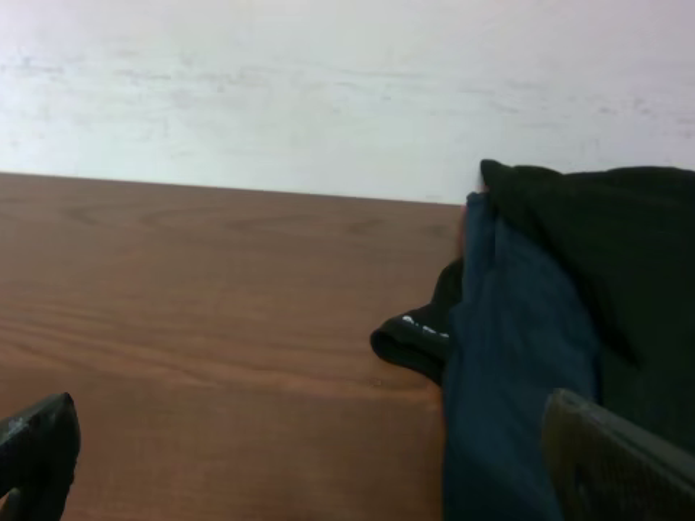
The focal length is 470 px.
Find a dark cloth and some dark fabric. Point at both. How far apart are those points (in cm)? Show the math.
Dark cloth: pixel (411, 346), depth ≈ 34.7 cm
Dark fabric: pixel (523, 333), depth ≈ 30.8 cm
Difference in the image plane ≈ 6.7 cm
Depth difference = 34.7 − 30.8 = 3.9 cm
Straight-line distance = √(difference in the image plane² + depth difference²) = √(6.7² + 3.9²) = 7.8 cm
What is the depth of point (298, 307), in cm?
40.5
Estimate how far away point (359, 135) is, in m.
0.57
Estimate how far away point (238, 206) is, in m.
0.58
